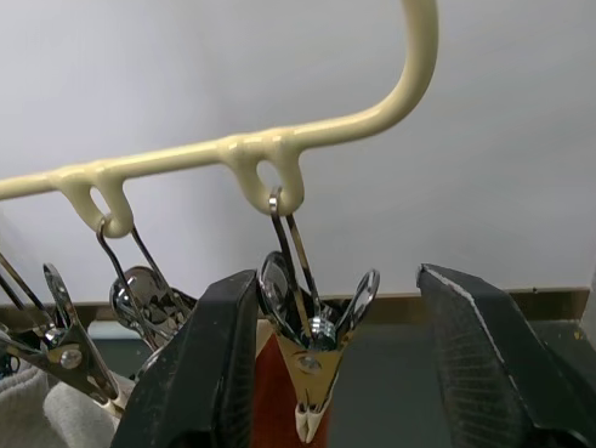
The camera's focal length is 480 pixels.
1. Who is nearer to the camera, the point at column 111, row 194 or the point at column 186, row 352?
The point at column 186, row 352.
2. The point at column 529, row 378: more than 4.4 cm from the lens or not? Yes or no?
Yes.
3. What's the depth of the point at column 181, row 402 in this frame?
6.3 cm.
4. Depth reading at the point at column 494, row 397?
6.8 cm.
5. Distance of the point at column 140, row 404 from the lens?
6.4 cm.
6. More than 13 cm between the camera and the point at column 220, row 407? Yes or no?
No.
7. Tell me the distance between the point at column 494, row 397 and the point at column 181, row 402.
4.5 cm.
